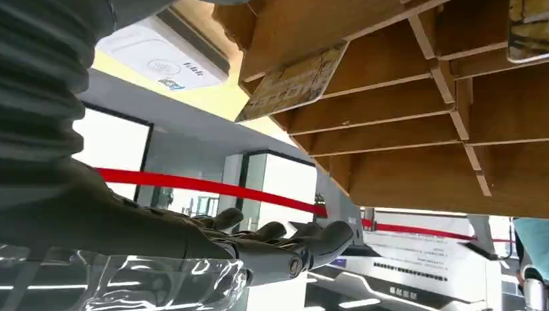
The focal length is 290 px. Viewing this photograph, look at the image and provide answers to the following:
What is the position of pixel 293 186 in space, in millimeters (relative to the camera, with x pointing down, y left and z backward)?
(407, -253, -3750)

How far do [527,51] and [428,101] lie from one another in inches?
2.87

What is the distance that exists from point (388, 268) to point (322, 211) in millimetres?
5194

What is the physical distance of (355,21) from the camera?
12.3cm

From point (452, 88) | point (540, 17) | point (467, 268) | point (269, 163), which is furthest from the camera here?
point (467, 268)

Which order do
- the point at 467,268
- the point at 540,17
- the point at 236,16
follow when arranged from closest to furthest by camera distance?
the point at 540,17 < the point at 236,16 < the point at 467,268

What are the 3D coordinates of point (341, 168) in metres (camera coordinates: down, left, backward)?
(0.011, -0.055, -0.239)

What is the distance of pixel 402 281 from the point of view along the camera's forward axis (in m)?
5.634

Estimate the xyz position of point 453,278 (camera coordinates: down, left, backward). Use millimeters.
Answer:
(2217, -3227, -5108)

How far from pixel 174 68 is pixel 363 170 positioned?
0.666 feet

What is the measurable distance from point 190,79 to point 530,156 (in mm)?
288

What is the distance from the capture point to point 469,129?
0.145 metres

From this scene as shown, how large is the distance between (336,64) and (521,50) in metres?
0.062

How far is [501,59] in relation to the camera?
117 millimetres

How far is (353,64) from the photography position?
156mm

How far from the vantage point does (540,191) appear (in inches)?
6.27

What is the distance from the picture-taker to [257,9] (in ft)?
0.616

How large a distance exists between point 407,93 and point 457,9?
1.70 inches

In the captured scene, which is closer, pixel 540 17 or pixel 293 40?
pixel 540 17

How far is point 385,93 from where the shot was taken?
16.0cm

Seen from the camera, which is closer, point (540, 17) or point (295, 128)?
point (540, 17)

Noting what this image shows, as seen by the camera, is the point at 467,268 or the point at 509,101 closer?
the point at 509,101

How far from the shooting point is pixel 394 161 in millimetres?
224
